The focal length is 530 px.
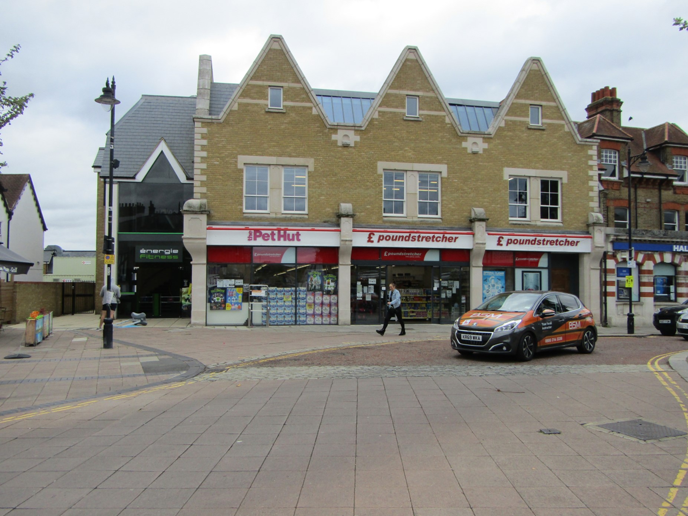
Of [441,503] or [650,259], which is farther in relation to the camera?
[650,259]

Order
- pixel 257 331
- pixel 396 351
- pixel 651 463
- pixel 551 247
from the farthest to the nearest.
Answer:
pixel 551 247
pixel 257 331
pixel 396 351
pixel 651 463

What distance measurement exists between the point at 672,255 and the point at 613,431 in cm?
2340

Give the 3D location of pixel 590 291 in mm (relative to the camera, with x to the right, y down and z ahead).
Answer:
(11027, 1512, 23891)

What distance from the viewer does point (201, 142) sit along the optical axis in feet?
69.6

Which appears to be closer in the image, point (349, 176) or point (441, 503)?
point (441, 503)

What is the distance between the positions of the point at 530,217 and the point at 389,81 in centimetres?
861

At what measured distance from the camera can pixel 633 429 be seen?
6.64 metres

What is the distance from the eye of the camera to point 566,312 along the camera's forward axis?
13.8 m

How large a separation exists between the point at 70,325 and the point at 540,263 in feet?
66.2

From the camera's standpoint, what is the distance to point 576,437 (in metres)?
6.34

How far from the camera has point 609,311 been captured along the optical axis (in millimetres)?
24625

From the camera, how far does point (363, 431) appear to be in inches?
259

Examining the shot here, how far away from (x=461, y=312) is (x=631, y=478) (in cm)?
1834

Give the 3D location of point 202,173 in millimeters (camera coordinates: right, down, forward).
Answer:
(-5638, -3346, 21188)

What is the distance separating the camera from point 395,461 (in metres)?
5.47

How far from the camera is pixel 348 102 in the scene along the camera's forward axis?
87.8 ft

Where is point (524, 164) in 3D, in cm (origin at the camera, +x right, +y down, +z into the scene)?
(803, -416, 2372)

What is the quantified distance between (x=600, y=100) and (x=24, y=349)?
33578mm

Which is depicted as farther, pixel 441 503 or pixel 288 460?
pixel 288 460

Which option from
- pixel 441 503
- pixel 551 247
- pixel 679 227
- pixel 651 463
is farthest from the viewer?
pixel 679 227

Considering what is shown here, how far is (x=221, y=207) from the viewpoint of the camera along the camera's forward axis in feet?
69.8

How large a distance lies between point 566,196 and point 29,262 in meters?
21.8
